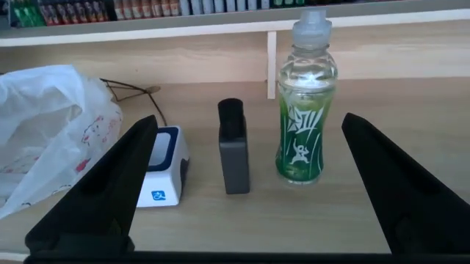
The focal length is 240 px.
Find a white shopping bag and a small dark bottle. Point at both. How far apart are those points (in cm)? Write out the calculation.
White shopping bag: pixel (61, 119), depth: about 57.1 cm
Small dark bottle: pixel (232, 129), depth: about 29.7 cm
Offset across the image: about 41.1 cm
Depth offset = 57.1 - 29.7 = 27.4 cm
Straight-line distance = sqrt(offset across the image^2 + depth offset^2) = sqrt(41.1^2 + 27.4^2) = 49.4 cm
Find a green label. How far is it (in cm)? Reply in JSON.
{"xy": [304, 110], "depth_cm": 28.4}
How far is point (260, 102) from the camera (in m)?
0.586
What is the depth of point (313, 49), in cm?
26.6
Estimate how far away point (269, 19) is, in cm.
46.0
